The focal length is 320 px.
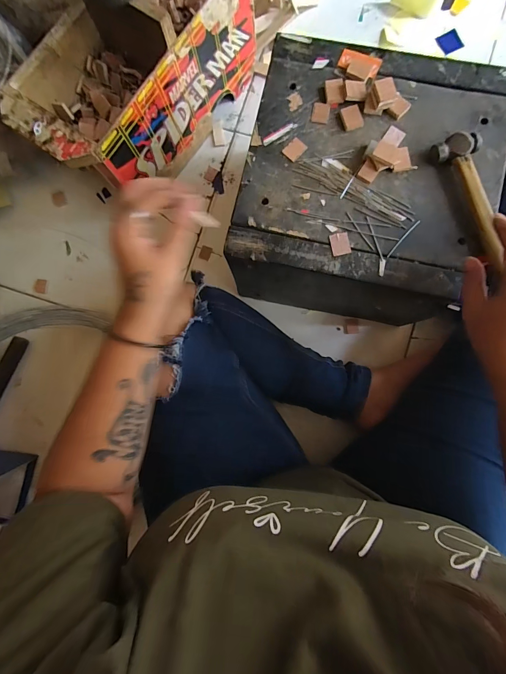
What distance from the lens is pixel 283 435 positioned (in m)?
0.44

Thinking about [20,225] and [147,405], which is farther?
[20,225]

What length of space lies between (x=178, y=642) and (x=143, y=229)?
27.3 cm

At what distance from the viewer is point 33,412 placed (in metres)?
0.57

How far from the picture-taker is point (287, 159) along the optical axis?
0.35 metres

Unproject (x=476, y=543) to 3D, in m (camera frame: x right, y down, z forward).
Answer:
(0.151, 0.140, 0.214)

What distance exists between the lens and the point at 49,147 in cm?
40.7

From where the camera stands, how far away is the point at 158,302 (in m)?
0.29

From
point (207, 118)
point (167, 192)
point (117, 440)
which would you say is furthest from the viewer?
point (207, 118)

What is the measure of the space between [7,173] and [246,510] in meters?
0.66

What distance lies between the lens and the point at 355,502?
245mm

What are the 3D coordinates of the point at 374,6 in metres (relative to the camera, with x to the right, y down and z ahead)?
(0.227, -0.619, 0.592)

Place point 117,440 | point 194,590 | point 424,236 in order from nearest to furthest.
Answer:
point 194,590, point 117,440, point 424,236

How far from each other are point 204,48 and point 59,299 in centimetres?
47.3

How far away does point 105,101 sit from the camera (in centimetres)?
48.3

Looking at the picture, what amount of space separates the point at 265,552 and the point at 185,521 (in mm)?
63

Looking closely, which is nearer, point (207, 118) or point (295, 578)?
point (295, 578)

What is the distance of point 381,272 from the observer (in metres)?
0.34

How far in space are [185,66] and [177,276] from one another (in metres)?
0.36

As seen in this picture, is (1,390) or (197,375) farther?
(1,390)

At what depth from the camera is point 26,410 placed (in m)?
0.56

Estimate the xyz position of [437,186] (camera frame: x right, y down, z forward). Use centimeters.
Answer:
(20.1, -16.4, 34.4)

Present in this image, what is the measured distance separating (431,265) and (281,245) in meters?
0.16
